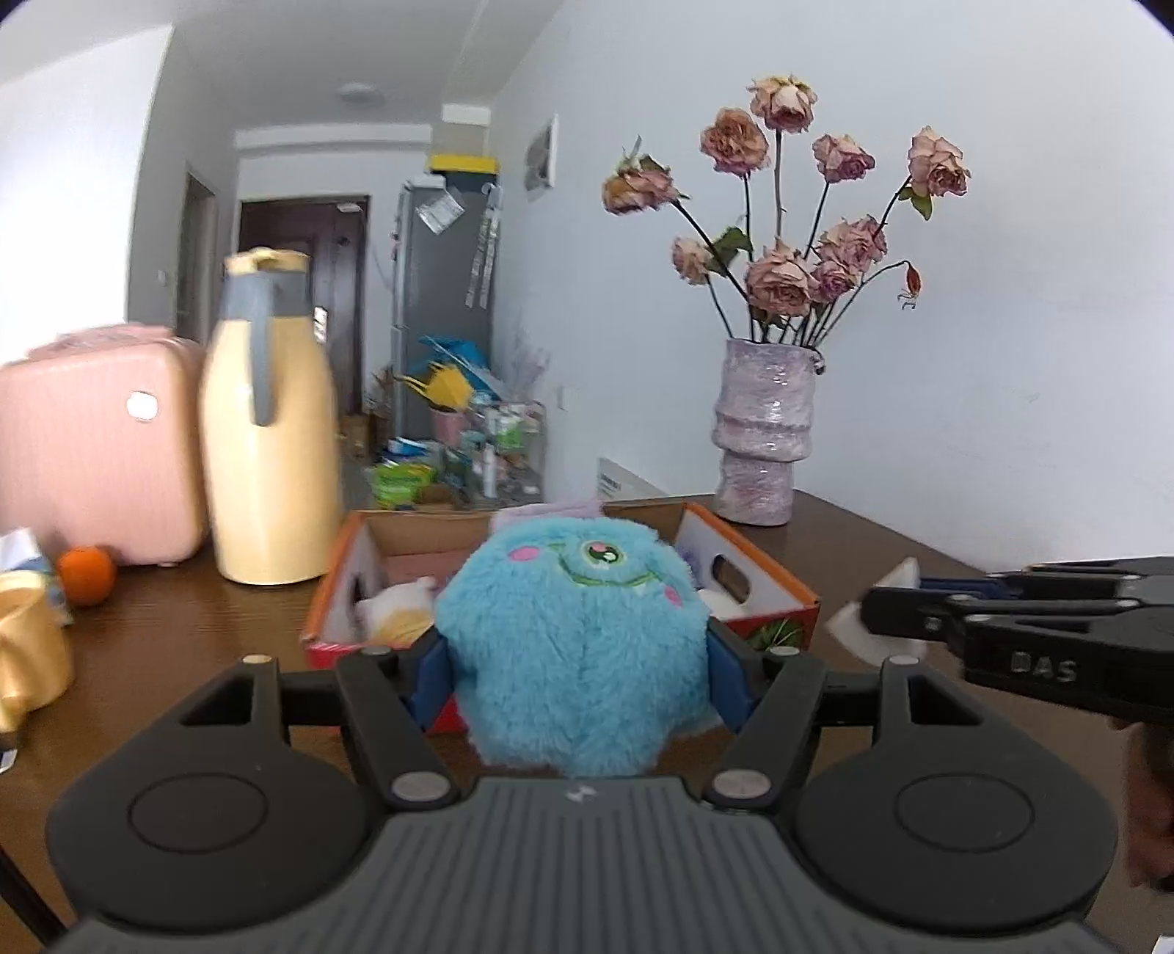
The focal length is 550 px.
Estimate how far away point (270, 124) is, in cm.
300.7
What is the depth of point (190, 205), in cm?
257.3
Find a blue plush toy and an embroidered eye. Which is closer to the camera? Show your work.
Blue plush toy: at (572, 627), depth ~ 12.2 cm
Embroidered eye: at (596, 551), depth ~ 14.3 cm
Depths: 12.2 < 14.3
Closer: blue plush toy
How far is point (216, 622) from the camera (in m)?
0.375
